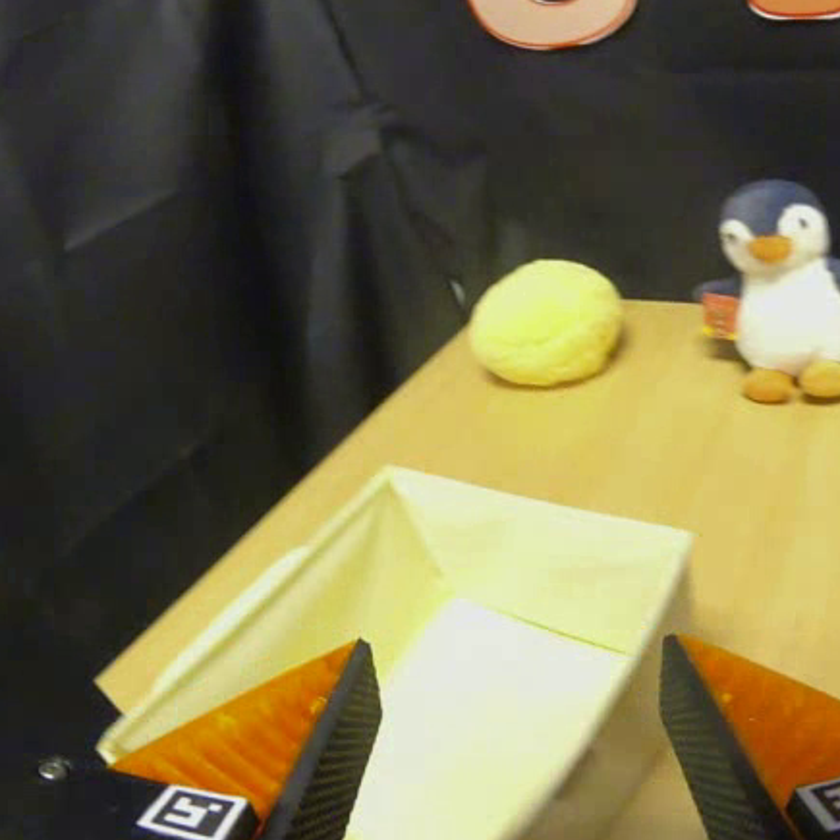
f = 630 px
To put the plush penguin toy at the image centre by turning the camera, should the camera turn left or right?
Right
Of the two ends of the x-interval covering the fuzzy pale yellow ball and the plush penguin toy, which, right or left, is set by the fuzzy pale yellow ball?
Left
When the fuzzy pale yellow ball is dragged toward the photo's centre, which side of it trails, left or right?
Right
